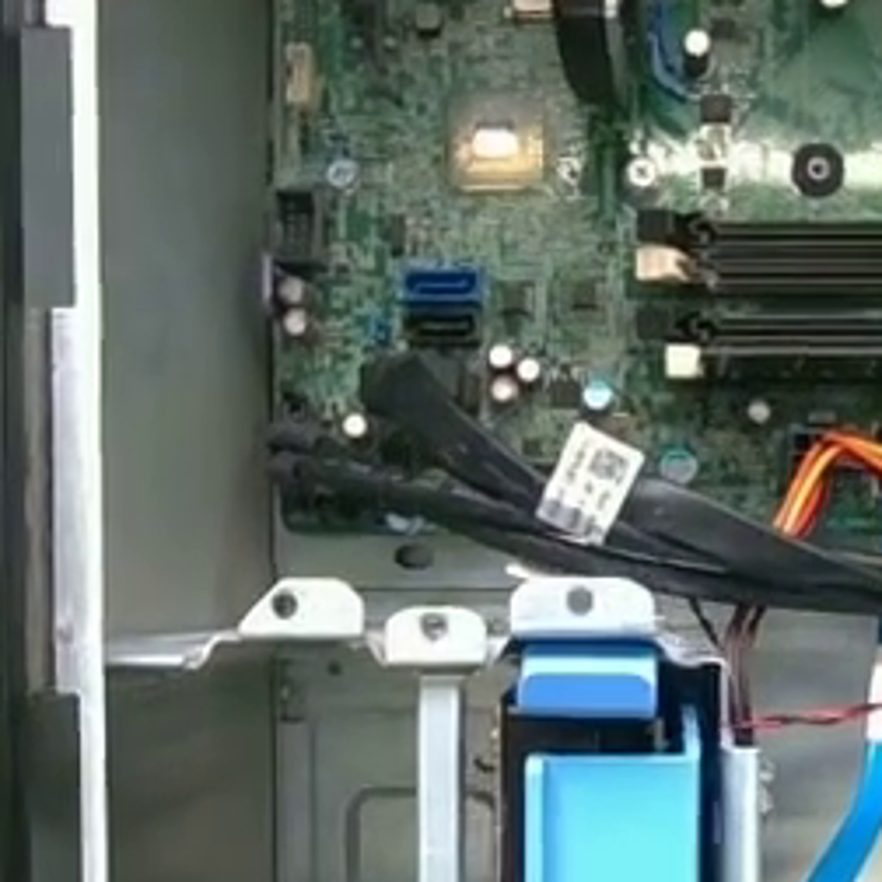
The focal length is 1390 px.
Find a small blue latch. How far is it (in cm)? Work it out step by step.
Pixel: (614, 820)
Opposite edges: (526, 840), (701, 840)
Size in the image = 701 − 526 = 175 px
Real size ≈ 2.1 cm
Depth = focal length × real size / size in the image = 1390 × 2.1 / 175 = 16.7 cm
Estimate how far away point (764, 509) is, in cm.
30.6
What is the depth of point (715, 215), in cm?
30.5
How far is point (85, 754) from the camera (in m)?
0.161
